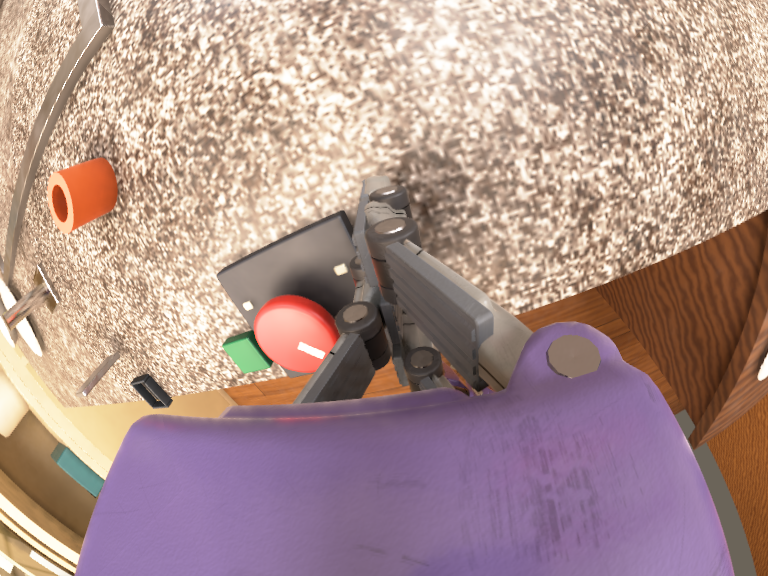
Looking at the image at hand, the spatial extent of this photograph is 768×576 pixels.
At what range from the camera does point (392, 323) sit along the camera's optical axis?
10.4 cm

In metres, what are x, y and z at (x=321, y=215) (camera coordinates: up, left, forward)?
(0.044, 0.038, 0.175)

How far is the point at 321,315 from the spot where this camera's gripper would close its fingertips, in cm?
5.2

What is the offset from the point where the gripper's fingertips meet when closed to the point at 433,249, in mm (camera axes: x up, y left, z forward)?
(8, -28, 34)

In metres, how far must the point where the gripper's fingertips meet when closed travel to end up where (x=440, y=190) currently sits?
0.052

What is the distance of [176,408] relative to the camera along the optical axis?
4.422 feet

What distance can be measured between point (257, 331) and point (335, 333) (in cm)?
5.0

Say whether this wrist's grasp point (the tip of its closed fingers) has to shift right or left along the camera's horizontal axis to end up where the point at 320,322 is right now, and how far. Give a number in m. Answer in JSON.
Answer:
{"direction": "left", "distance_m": 0.038}

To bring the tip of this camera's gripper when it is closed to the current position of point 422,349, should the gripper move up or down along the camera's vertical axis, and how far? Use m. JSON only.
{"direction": "down", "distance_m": 0.039}

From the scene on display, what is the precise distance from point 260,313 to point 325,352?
0.045 meters

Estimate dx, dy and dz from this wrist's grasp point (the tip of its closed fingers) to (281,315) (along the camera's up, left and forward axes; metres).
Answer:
(-0.031, 0.061, 0.017)

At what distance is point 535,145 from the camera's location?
14.1 cm

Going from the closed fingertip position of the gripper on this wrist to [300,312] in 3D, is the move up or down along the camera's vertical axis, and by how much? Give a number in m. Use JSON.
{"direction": "down", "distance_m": 0.029}

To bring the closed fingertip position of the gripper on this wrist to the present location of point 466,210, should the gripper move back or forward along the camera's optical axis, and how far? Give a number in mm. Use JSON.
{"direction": "forward", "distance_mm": 19}

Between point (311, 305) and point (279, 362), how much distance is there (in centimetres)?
5.1

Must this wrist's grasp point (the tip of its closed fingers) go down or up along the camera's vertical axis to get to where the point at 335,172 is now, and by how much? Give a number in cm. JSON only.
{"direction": "up", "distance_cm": 5.1}

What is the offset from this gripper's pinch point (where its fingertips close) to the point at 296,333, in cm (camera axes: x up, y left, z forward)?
(-4.2, 5.4, 2.3)

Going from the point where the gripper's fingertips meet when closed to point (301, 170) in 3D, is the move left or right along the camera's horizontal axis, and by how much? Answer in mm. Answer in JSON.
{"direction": "left", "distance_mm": 51}

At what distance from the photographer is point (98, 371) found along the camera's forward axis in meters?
0.226

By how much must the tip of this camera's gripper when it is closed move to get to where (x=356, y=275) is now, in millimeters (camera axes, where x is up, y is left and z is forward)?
(-10, 14, -22)
